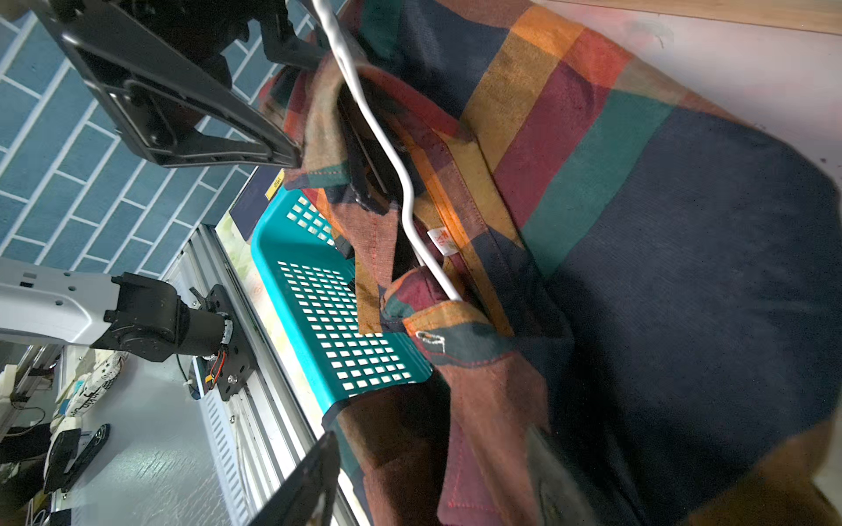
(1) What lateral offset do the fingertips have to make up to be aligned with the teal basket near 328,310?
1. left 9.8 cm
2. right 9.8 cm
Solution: 1
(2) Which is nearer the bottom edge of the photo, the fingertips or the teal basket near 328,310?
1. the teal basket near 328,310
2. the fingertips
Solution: 2
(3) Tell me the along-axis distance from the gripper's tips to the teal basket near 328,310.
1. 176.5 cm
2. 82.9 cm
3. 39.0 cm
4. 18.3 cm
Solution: 4
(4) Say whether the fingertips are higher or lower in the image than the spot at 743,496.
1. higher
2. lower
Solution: 1
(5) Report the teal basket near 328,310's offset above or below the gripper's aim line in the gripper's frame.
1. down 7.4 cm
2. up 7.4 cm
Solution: 1
